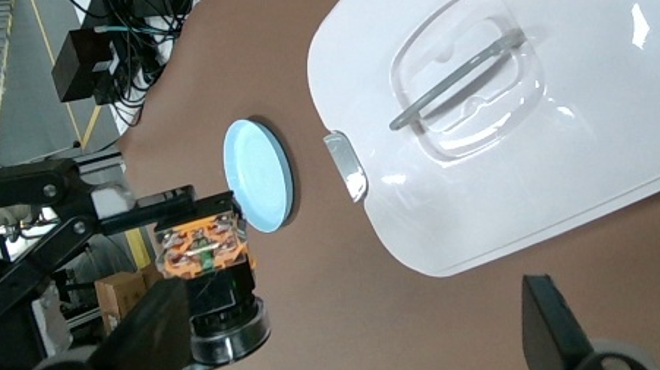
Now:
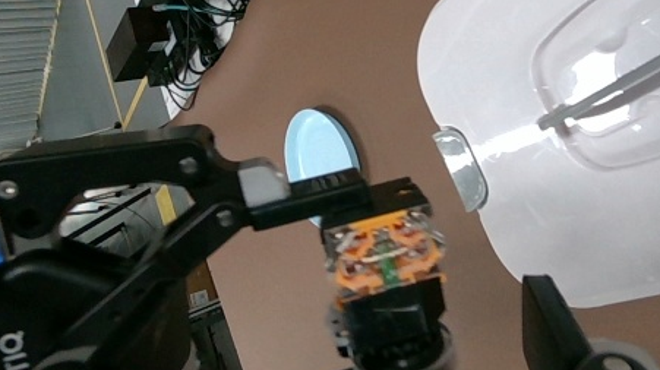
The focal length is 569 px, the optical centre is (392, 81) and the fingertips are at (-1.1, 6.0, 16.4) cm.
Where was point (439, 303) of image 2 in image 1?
[250, 282]
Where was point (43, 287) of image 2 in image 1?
out of view
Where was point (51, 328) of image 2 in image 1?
out of view
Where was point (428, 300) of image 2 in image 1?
[240, 280]
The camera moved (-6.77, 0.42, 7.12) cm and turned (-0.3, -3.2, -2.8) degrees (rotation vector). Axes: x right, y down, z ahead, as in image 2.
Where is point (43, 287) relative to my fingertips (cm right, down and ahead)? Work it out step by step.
Same point in image 1: out of view, so can't triangulate
Estimated depth: about 18.6 cm
Right of the camera: about -11.6 cm
Down from the camera: about 6.8 cm
From the fingertips = (right, down, depth) - fingertips = (-11.6, 6.8, 18.6) - (-1.1, 6.0, 16.4) = (-10.5, 0.8, 2.2) cm
Would the fingertips close on that exact spot? no
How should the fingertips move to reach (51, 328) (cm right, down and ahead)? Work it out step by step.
Same point in image 1: out of view, so can't triangulate
Estimated depth: about 18.7 cm
Right of the camera: about -11.4 cm
Down from the camera: about 8.2 cm
From the fingertips = (right, down, depth) - fingertips = (-11.4, 8.2, 18.7) - (-1.1, 6.0, 16.4) = (-10.3, 2.2, 2.3) cm
Would the fingertips close on that exact spot? no
